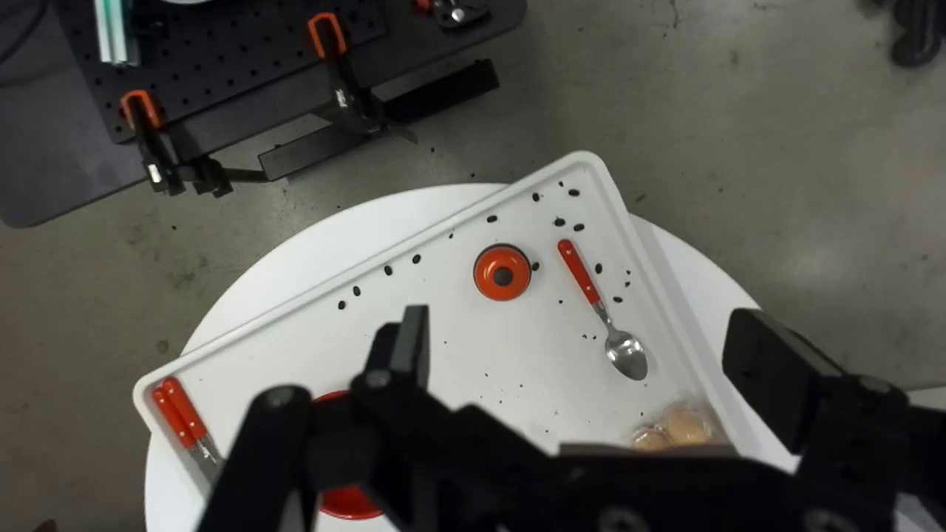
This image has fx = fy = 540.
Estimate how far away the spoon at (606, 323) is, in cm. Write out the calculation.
Physical span ≈ 16.4 cm
Edge pixels: (569, 269), (643, 377)
Apparent span = √((643 − 569)² + (377 − 269)²) = 131 px
Depth = focal length × physical span ÷ apparent span = 540 × 16.4 ÷ 131 = 67.6 cm
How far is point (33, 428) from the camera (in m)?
1.65
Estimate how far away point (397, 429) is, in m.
0.10
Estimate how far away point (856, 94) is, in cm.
138.4
